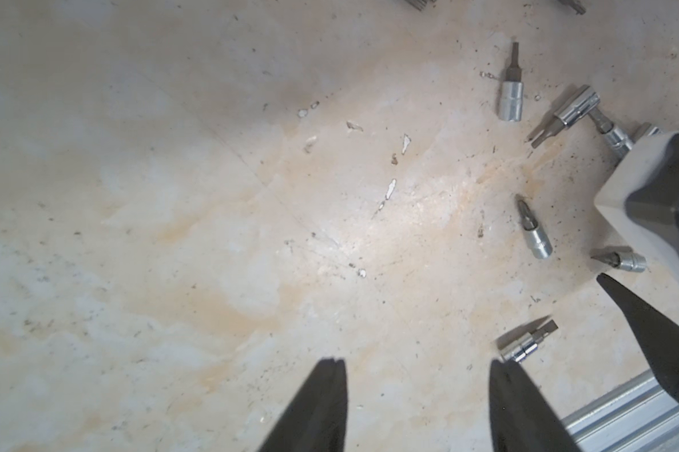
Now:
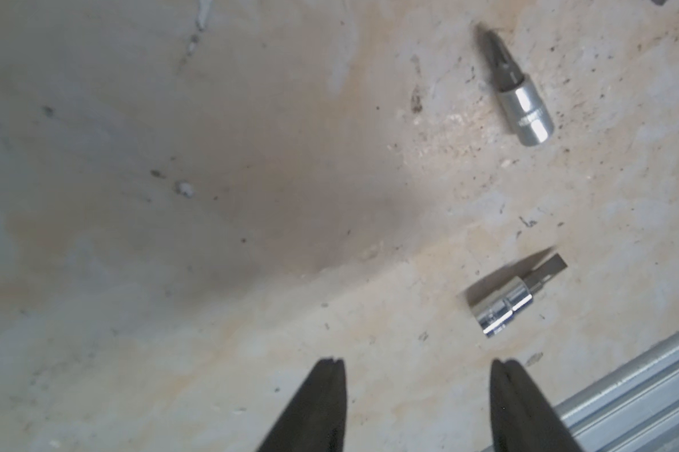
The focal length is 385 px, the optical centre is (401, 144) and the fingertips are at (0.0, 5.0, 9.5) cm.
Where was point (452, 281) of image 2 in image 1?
[489, 332]
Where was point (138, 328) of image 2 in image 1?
[321, 349]
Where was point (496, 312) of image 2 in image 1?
[515, 354]
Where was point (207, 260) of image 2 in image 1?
[363, 312]
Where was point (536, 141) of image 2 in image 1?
[542, 257]
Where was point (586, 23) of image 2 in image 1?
[570, 193]
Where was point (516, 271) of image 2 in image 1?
[527, 329]
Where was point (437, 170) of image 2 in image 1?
[487, 267]
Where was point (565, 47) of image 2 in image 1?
[559, 205]
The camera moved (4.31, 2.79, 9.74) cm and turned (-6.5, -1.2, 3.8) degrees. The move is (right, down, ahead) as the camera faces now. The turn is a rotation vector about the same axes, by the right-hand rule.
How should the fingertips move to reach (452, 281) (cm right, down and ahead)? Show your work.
Match in image 1: (489, 332)
Lens distortion: small
Corrected for the turn = (489, 332) rotated by (6.5, 1.2, -3.8) degrees = (504, 275)
Shift in x = 504 − 452 = 52 px
Pixels from centre = 504 − 401 = 103 px
Depth = (focal length × move right − pixels from centre × move ahead) / shift = (385 × 4.31 − 103 × 9.74) / 52 = (1659.35 − 1003.22) / 52 = 656.13 / 52 = 12.6 cm
Right of the camera ≈ 1.7 cm
Down from the camera ≈ 4.2 cm
From the fingertips = (right, down, depth) − fingertips = (1.7, 4.2, 12.6) − (0.0, 5.0, 9.5) = (1.7, -0.8, 3.1) cm
Between the fingers? no
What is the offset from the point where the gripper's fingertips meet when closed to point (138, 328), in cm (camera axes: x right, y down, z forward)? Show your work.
Match in image 1: (321, 349)
Lens distortion: small
Corrected for the turn = (321, 349) rotated by (6.5, 1.2, -3.8) degrees = (345, 300)
Shift in x = 345 − 138 = 207 px
Pixels from centre = 345 − 401 = -56 px
Depth = (focal length × move right − pixels from centre × move ahead) / shift = (385 × 4.31 − (-56) × 9.74) / 207 = (1659.35 − (-545.44)) / 207 = 2204.79 / 207 = 10.7 cm
Right of the camera ≈ -7.4 cm
Down from the camera ≈ 4.7 cm
From the fingertips = (right, down, depth) − fingertips = (-7.4, 4.7, 10.7) − (0.0, 5.0, 9.5) = (-7.4, -0.3, 1.2) cm
Between the fingers? no
